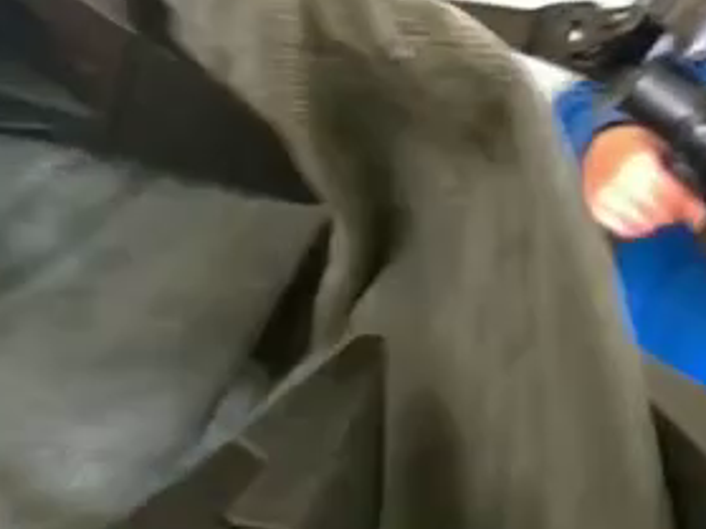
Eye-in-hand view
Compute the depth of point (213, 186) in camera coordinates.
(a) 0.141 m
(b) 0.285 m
(a)
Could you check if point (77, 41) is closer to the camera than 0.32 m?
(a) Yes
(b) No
(a)
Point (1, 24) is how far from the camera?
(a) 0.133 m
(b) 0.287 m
(a)
